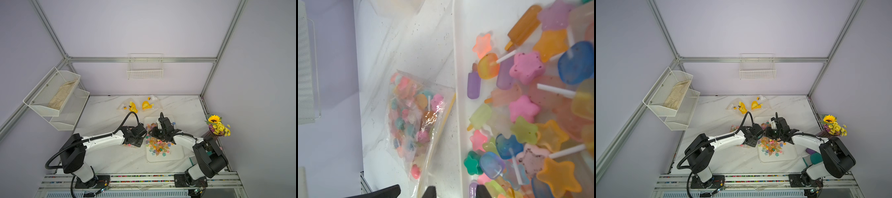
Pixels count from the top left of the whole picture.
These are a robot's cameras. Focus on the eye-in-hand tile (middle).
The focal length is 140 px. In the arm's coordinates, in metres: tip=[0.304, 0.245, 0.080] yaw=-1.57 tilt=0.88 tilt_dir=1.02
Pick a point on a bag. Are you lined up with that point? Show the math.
Bag: pixel (415, 121)
Going straight down, the gripper lands at: (491, 171)
Error right in the image ≈ -0.138 m
Error up in the image ≈ 0.032 m
Image right, in the arm's axes = (cos(yaw), sin(yaw)) = (cos(-1.57), sin(-1.57)) = (0.001, -1.000)
Image up, in the arm's axes = (-sin(yaw), cos(yaw)) = (1.000, 0.001)
Move = error right × image right + error up × image up = -0.138 × (0.001, -1.000) + 0.032 × (1.000, 0.001) = (0.032, 0.138) m
Target = tip + move = (0.304, 0.245) + (0.032, 0.138) = (0.336, 0.383) m
Distance to move = √(0.032² + 0.138²) = 0.142 m
Lined up (within 0.02 m)? 0.142 ≥ 0.02, so no
